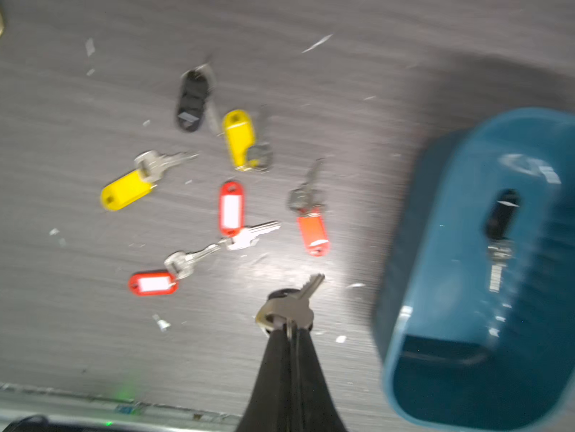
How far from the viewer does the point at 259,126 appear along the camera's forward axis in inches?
8.31

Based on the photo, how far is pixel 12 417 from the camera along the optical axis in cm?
26.5

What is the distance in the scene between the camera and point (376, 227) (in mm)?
238

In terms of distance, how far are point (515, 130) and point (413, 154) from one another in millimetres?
74

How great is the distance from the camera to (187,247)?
235 millimetres

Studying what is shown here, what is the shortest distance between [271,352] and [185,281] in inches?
7.57

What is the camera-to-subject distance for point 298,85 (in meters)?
0.205

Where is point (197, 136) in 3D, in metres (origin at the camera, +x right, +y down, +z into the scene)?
(-0.080, -0.067, 0.211)

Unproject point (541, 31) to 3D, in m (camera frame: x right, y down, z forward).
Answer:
(0.215, -0.146, 0.203)

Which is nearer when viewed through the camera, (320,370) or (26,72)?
(320,370)

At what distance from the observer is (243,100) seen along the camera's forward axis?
20.6 centimetres

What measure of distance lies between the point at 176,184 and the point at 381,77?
202 mm

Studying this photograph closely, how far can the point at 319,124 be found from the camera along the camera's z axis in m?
0.213

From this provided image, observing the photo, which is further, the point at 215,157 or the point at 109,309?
the point at 109,309

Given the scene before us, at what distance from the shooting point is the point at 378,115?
214mm

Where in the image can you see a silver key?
(302, 298)

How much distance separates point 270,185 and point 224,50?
0.112 m

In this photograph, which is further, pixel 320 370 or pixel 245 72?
pixel 245 72
